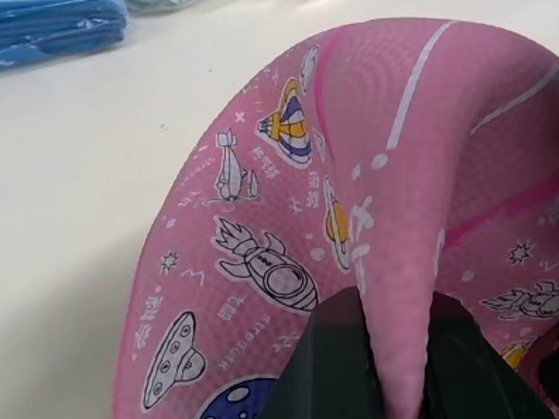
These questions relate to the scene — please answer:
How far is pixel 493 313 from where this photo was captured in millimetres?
113

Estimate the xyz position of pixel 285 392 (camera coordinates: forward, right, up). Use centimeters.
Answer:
(6.4, 0.1, -2.1)

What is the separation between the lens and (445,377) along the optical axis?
6.1 centimetres

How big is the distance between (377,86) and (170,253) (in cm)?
6.8

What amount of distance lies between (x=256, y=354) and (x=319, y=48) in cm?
6.1

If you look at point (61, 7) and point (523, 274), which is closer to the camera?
point (523, 274)

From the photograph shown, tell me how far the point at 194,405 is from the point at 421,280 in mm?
57

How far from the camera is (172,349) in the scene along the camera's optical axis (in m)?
0.113

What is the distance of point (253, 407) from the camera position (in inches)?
3.87

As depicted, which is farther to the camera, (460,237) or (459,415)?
(460,237)

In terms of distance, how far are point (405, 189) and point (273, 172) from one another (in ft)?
0.208

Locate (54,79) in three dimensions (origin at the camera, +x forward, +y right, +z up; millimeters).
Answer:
(413, -158, 91)

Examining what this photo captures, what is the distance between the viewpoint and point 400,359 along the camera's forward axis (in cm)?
6.3

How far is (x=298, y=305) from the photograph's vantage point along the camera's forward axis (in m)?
0.113

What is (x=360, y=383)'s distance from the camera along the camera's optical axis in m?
0.061

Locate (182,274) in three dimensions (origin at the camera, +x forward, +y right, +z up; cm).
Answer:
(12.4, -2.1, -1.5)

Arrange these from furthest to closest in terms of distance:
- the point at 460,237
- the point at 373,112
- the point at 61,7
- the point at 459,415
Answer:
the point at 61,7 > the point at 460,237 > the point at 373,112 > the point at 459,415

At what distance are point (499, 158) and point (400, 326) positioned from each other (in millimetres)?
50

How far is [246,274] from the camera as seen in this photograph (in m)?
0.120

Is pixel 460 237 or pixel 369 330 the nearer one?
pixel 369 330

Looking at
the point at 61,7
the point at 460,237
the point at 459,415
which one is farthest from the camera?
the point at 61,7

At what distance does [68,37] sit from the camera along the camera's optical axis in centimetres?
43.4
